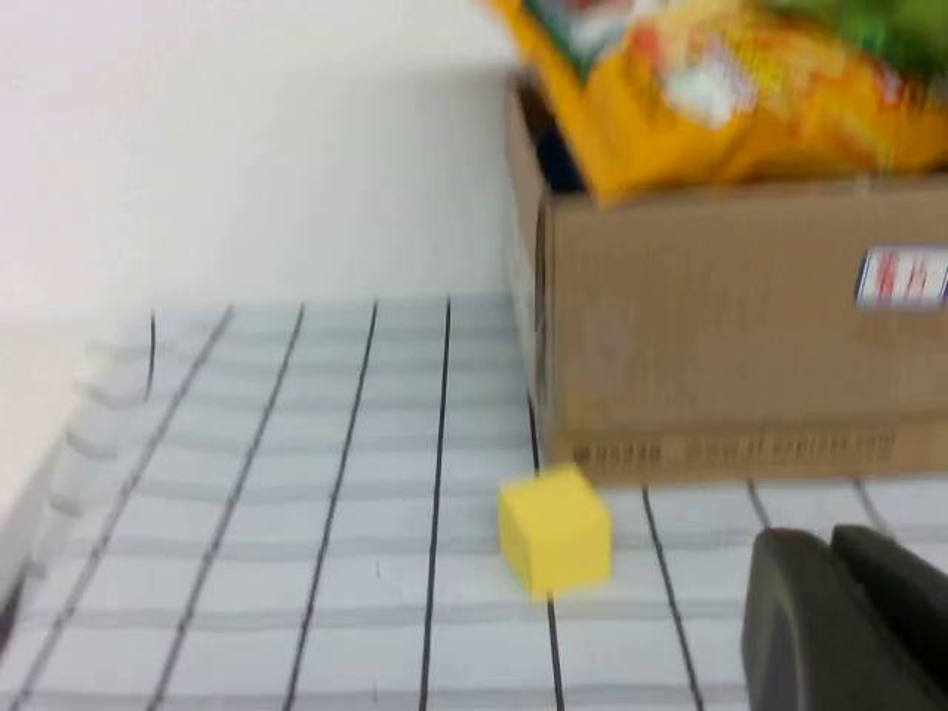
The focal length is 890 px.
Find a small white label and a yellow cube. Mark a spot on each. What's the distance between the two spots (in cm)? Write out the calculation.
Small white label: at (899, 277), depth: about 36.0 cm
Yellow cube: at (554, 525), depth: about 35.5 cm
Gap across the image: about 16.9 cm
Depth gap = 36.0 - 35.5 = 0.5 cm
Total distance = sqrt(gap across the image^2 + depth gap^2) = sqrt(16.9^2 + 0.5^2) = 16.9 cm
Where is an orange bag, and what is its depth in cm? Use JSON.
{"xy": [716, 92], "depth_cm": 36.9}
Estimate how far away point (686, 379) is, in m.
0.384
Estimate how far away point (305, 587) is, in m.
0.384
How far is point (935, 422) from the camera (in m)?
0.403
